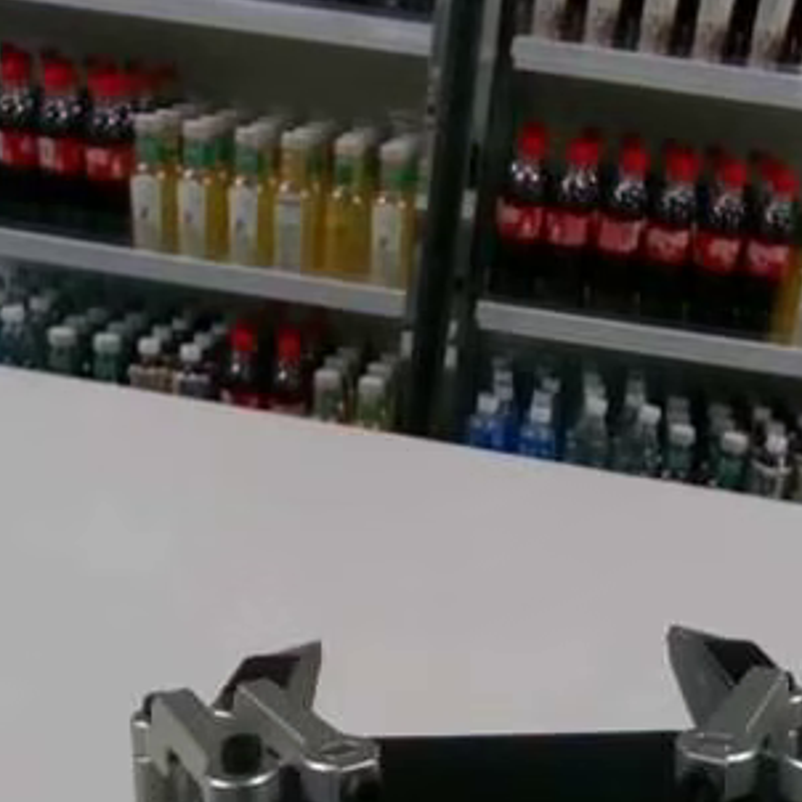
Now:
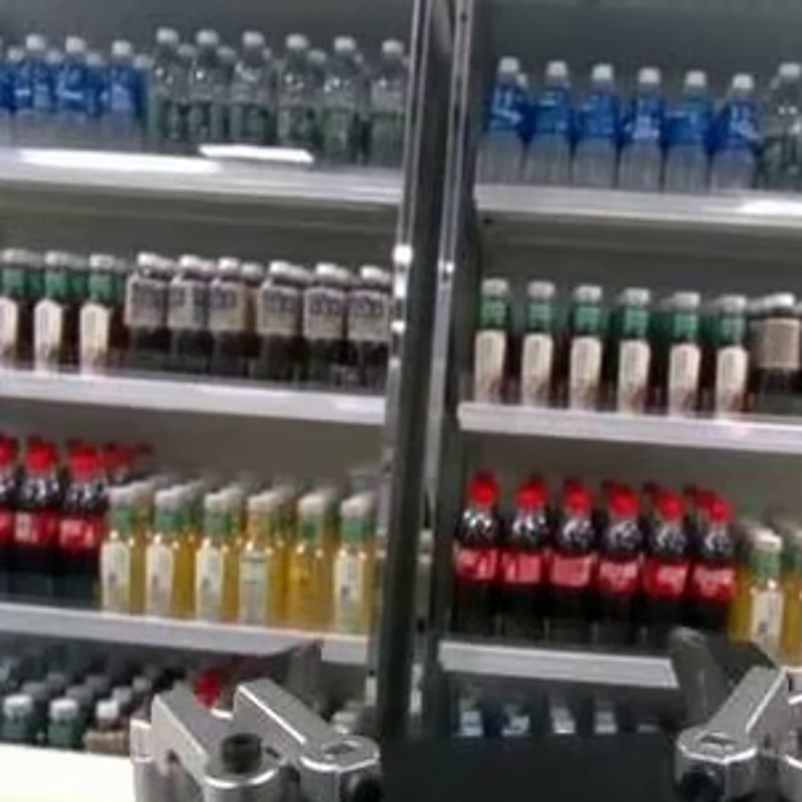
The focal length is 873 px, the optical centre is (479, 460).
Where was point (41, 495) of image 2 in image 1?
[62, 118]
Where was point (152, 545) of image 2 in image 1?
[183, 181]
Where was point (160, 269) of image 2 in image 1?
out of view
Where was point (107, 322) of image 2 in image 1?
out of view
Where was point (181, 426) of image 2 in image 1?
[207, 47]
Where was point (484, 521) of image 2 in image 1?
[531, 176]
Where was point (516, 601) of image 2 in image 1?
[558, 264]
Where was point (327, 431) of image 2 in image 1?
[367, 61]
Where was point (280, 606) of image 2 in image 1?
[315, 253]
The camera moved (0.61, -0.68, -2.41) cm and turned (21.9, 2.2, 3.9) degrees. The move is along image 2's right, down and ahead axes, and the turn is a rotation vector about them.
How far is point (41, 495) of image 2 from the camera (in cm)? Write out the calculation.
Match in image 1: (62, 118)
Lens distortion: small
Corrected for the turn = (62, 118) rotated by (-21.9, -2.2, -3.9) degrees = (38, 493)
Parallax in x = 38 − 41 = -3 px, too small to triangulate
Estimated depth ≈ 135.3 cm
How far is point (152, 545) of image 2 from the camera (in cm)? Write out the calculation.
Match in image 1: (183, 181)
Lens distortion: small
Corrected for the turn = (183, 181) rotated by (-21.9, -2.2, -3.9) degrees = (151, 543)
Parallax in y = 543 − 545 = -2 px, too small to triangulate
Estimated depth ≈ 133.9 cm
